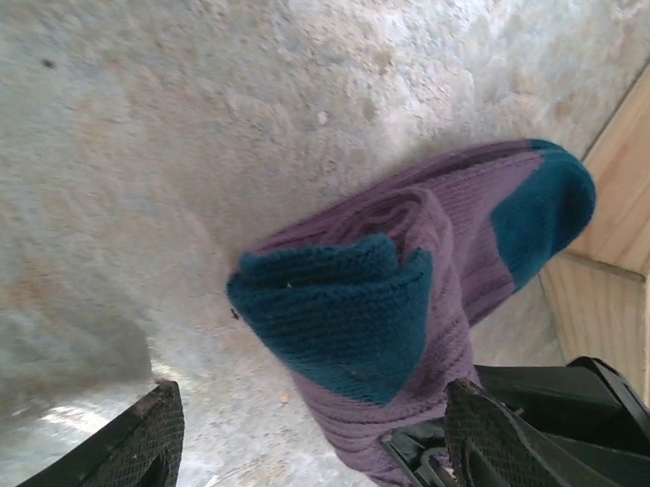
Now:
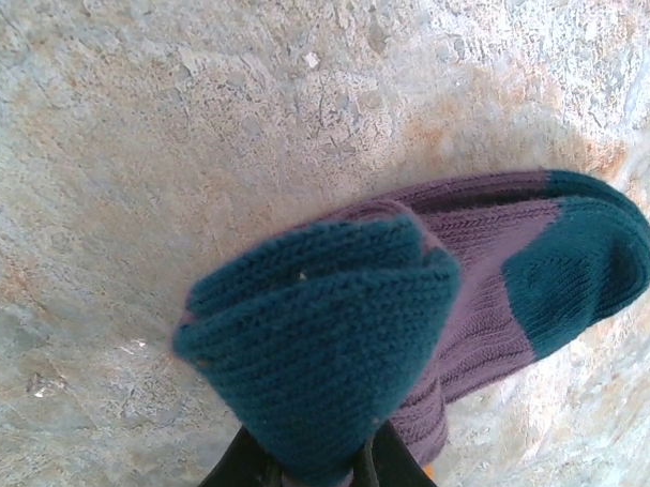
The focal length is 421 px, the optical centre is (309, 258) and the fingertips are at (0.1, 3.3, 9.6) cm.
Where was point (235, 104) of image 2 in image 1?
[260, 143]
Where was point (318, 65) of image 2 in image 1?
[326, 123]
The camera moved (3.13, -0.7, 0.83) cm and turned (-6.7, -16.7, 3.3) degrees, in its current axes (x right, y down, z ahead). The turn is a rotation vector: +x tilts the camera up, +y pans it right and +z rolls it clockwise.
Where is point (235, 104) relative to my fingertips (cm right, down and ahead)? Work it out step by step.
Same point in image 1: (260, 143)
Lens distortion: small
Without the rotation = (260, 143) rotated by (6.7, 16.7, -3.3) degrees = (376, 86)
Parallax in x = 376 - 235 = 141 px
Pixels from centre = 376 - 309 = 67 px
Depth = (focal length × move right - pixels from centre × move ahead) / parallax = (421 × 3.13 - 67 × 0.83) / 141 = (1317.73 - 55.61) / 141 = 1262.12 / 141 = 9.0 cm
Right of the camera = (x - centre x) × depth / focal length = (235 - 309) × 9.0 / 421 = -1.6 cm
Down from the camera = (y - centre y) × depth / focal length = (104 - 258) × 9.0 / 421 = -3.3 cm
Offset = (right, down, depth) - fingertips = (-1.6, -3.3, 9.0) - (0.1, 3.3, 9.6) = (-1.7, -6.6, -0.6) cm
Would the fingertips close on that exact spot? no
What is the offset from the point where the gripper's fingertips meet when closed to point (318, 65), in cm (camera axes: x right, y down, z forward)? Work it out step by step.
Same point in image 1: (326, 123)
Lens distortion: small
Without the rotation = (326, 123) rotated by (6.7, 16.7, -3.3) degrees = (448, 52)
Parallax in x = 448 - 318 = 130 px
Pixels from centre = 448 - 309 = 139 px
Depth = (focal length × move right - pixels from centre × move ahead) / parallax = (421 × 3.13 - 139 × 0.83) / 130 = (1317.73 - 115.37) / 130 = 1202.36 / 130 = 9.2 cm
Right of the camera = (x - centre x) × depth / focal length = (318 - 309) × 9.2 / 421 = 0.2 cm
Down from the camera = (y - centre y) × depth / focal length = (65 - 258) × 9.2 / 421 = -4.2 cm
Offset = (right, down, depth) - fingertips = (0.2, -4.2, 9.2) - (0.1, 3.3, 9.6) = (0.1, -7.5, -0.4) cm
Would the fingertips close on that exact spot? no
